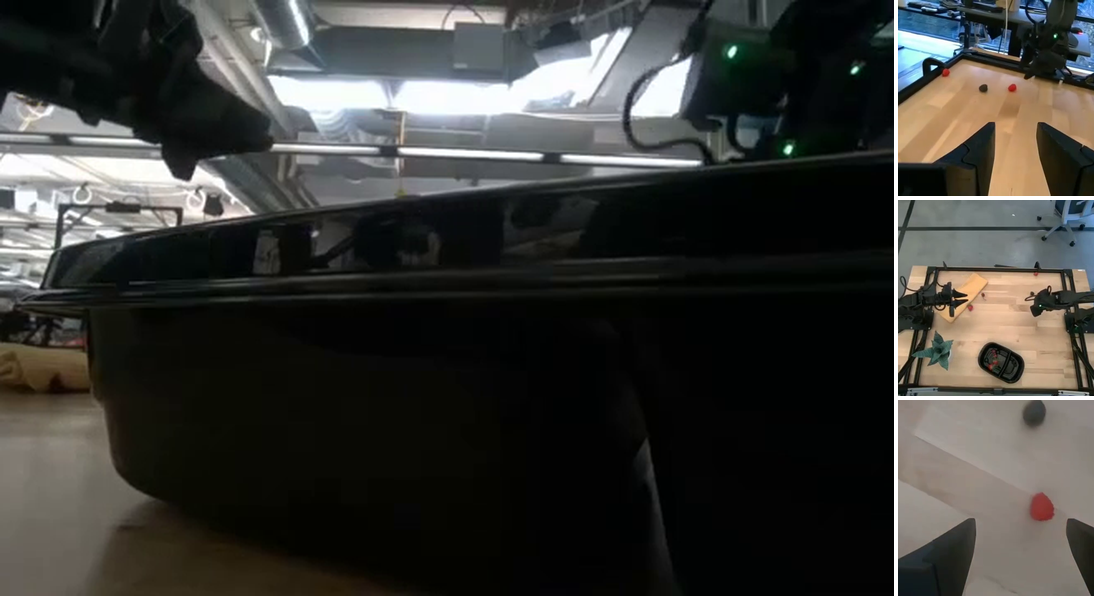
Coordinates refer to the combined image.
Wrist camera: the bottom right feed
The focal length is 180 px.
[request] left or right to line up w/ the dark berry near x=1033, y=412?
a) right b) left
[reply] a
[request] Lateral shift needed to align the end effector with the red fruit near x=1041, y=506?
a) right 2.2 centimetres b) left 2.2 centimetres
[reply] a
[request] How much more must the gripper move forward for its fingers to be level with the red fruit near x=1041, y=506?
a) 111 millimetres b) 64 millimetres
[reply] b
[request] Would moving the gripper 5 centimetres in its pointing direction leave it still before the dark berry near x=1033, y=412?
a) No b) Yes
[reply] b
